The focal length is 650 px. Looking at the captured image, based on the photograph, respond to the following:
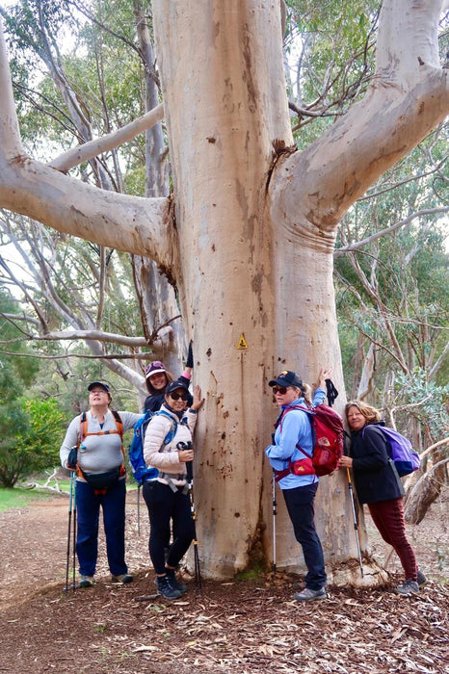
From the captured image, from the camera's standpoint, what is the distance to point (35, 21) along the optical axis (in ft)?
31.8

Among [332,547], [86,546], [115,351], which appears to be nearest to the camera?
[332,547]

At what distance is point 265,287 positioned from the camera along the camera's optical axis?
4426 millimetres

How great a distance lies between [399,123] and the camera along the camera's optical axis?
3.90m

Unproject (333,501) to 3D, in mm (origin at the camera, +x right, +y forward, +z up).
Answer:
(723, 4293, -1086)

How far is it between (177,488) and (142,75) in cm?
924

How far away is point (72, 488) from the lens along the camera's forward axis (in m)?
5.21

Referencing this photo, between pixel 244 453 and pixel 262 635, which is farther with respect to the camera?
pixel 244 453

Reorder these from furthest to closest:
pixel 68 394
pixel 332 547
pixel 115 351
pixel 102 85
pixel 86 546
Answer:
pixel 68 394 → pixel 115 351 → pixel 102 85 → pixel 86 546 → pixel 332 547

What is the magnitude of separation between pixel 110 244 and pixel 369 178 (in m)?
1.93

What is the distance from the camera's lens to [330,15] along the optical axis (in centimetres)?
951

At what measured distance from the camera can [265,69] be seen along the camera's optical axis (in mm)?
4547

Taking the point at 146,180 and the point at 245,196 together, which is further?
the point at 146,180

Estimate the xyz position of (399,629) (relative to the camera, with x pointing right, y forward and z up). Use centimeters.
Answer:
(97, 361, -162)

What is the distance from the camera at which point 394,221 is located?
1579 cm

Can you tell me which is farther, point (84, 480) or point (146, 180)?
point (146, 180)

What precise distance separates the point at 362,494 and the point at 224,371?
1.27 metres

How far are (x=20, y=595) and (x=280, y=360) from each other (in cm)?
356

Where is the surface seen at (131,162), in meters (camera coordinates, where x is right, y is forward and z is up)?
(-2.05, 14.29, 3.85)

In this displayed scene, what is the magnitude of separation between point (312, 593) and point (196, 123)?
319 centimetres

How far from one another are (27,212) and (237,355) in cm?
199

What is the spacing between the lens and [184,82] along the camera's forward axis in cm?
463

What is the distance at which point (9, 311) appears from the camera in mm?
16719
